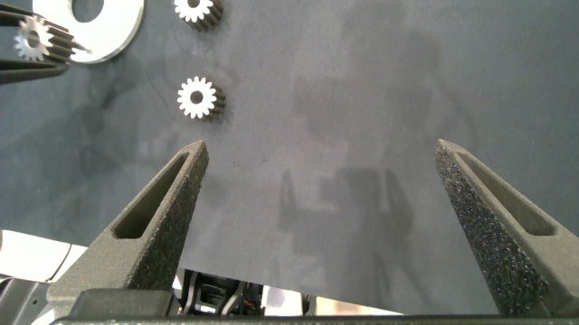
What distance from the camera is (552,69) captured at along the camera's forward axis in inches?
10.33

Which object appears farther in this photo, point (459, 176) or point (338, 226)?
point (338, 226)

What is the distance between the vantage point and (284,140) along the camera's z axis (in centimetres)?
30.3

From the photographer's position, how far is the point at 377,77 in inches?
11.32

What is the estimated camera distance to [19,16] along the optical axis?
25.2cm

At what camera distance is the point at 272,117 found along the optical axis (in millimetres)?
305

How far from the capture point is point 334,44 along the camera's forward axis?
295 mm

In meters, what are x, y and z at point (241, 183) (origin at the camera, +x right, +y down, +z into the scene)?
(-0.055, 0.022, 0.311)

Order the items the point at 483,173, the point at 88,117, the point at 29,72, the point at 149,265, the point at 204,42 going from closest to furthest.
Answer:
the point at 149,265 < the point at 483,173 < the point at 29,72 < the point at 204,42 < the point at 88,117

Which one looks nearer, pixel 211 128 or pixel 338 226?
pixel 338 226

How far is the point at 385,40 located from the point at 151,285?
11.38 inches

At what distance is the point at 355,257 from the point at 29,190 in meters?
0.40

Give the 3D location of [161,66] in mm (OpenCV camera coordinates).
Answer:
(-148, -108, 327)

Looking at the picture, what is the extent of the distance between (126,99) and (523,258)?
374mm

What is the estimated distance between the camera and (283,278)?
11.91 inches

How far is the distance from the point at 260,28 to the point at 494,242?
29.3cm

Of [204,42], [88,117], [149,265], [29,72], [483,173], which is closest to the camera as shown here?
[149,265]

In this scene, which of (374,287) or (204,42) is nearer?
(374,287)

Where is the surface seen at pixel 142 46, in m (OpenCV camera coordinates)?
(-0.171, -0.133, 0.331)

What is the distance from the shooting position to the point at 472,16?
0.27 m

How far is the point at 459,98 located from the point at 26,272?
0.53 metres

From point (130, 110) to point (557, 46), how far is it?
43.0cm

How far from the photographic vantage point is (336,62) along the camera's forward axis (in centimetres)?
29.4
